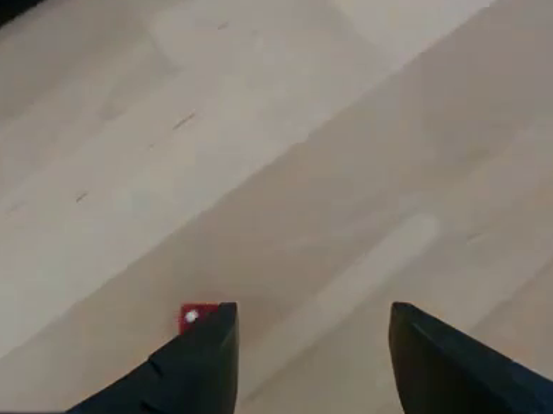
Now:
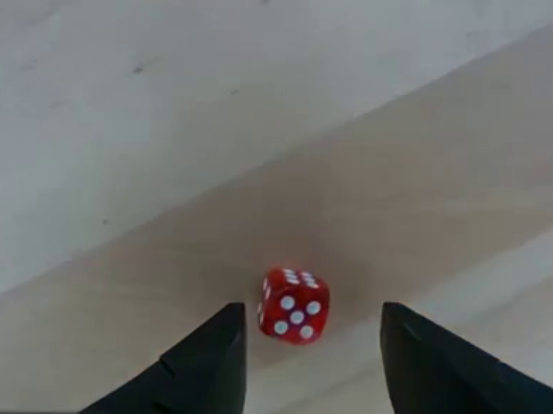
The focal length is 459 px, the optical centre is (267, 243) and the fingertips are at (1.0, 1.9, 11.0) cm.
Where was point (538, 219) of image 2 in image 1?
[365, 239]
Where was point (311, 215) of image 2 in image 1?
[210, 262]
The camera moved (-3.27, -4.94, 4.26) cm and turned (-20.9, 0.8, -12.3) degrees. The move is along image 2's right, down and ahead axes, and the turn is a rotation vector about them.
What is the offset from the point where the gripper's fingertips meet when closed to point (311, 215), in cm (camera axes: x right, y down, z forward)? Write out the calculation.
Same point in image 1: (210, 262)
Lens distortion: small
Corrected for the turn = (210, 262) rotated by (20.9, -0.8, 12.3) degrees = (216, 76)
Shift in y = 76 - 215 = -139 px
Pixels from centre = 76 - 243 = -167 px
Depth = (focal length × move down - pixels from centre × move ahead) / shift = (459 × (-4.94) - (-167) × 4.26) / (-139) = (-2267.46 - (-711.42)) / (-139) = -1556.04 / (-139) = 11.2 cm
Right of the camera = (x - centre x) × depth / focal length = (311 - 267) × 11.2 / 459 = 1.1 cm
Down from the camera = (y - centre y) × depth / focal length = (215 - 243) × 11.2 / 459 = -0.7 cm
From the fingertips = (right, down, depth) - fingertips = (1.1, -0.7, 11.2) - (1.0, 1.9, 11.0) = (0.1, -2.6, 0.2) cm
Between the fingers? no
